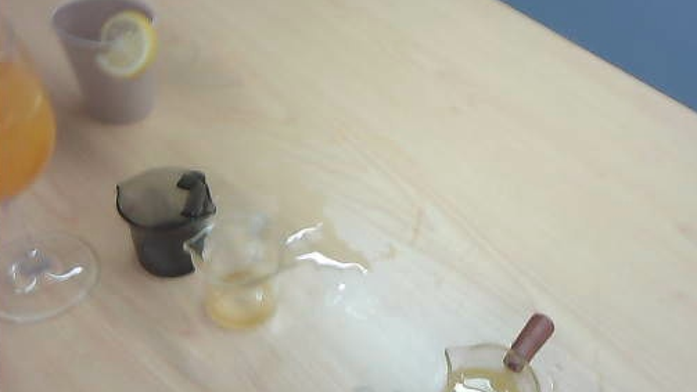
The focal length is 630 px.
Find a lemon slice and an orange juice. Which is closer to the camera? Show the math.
Lemon slice: at (130, 33), depth ~ 49.2 cm
Orange juice: at (22, 110), depth ~ 33.5 cm
Compare the depths: 33.5 < 49.2
Closer: orange juice
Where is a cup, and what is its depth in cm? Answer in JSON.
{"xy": [115, 100], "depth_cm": 53.6}
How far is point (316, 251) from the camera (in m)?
0.506
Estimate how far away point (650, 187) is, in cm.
63.9
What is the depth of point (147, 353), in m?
0.422
